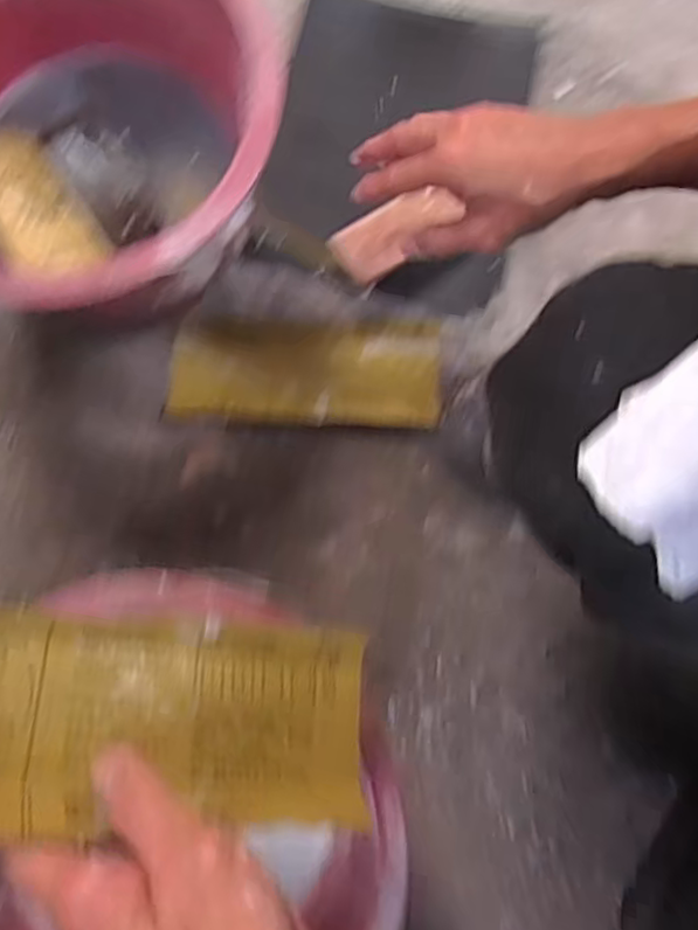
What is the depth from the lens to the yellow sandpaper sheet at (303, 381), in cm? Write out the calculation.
Opposite edges: (168, 370), (441, 376)
Physical size parallel to the image plane ~ 23.4 cm
Size in the image = sqrt((441 - 168)**2 + (376 - 370)**2) = 273 px
Focal length ~ 770 px
Depth = focal length * physical size / size in the image = 770 * 23.4 / 273 = 66.0 cm
